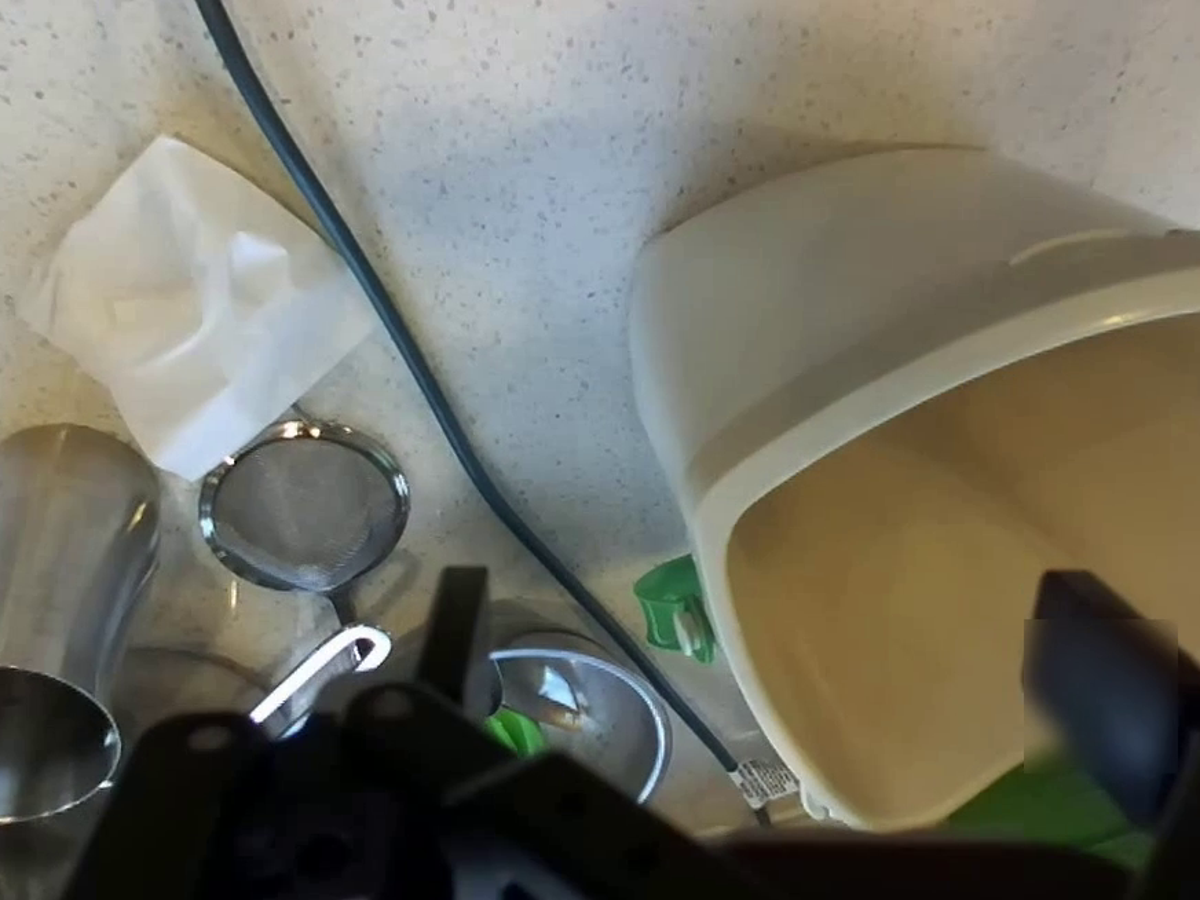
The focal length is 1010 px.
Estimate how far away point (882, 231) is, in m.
0.378
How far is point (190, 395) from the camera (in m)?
0.422
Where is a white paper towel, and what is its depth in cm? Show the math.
Pixel: (197, 300)
Opposite edges: (109, 388), (287, 210)
Size in pixels = √((287 - 109)² + (388 - 210)²) = 252 px
Physical size ≈ 10.6 cm
Depth = focal length · physical size / size in pixels = 1010 · 10.6 / 252 = 42.5 cm
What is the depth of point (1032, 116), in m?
0.483
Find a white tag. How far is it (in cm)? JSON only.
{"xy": [765, 789], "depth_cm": 68.8}
